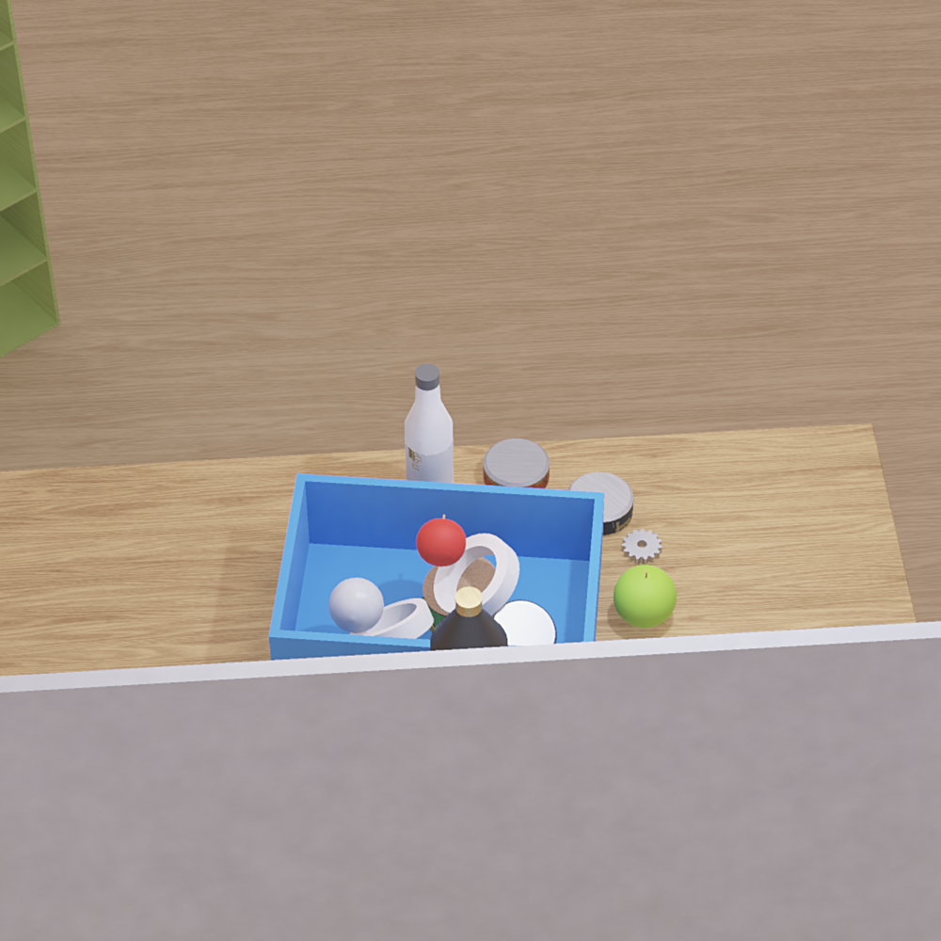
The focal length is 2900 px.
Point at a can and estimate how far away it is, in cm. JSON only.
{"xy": [517, 465], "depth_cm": 370.7}
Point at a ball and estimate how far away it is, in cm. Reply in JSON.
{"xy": [356, 605], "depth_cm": 346.8}
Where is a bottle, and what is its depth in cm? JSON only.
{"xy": [428, 431], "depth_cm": 358.7}
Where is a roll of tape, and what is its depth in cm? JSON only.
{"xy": [499, 582], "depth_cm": 347.7}
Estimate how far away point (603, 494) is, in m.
3.558
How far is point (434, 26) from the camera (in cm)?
580.2
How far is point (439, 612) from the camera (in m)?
3.541
